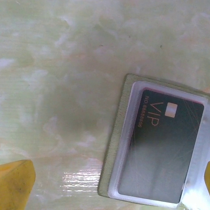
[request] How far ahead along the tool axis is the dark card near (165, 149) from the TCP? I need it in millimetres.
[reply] 37 millimetres
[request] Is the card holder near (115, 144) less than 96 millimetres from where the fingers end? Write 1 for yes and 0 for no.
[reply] 1
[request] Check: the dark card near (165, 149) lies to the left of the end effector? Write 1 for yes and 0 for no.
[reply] 0
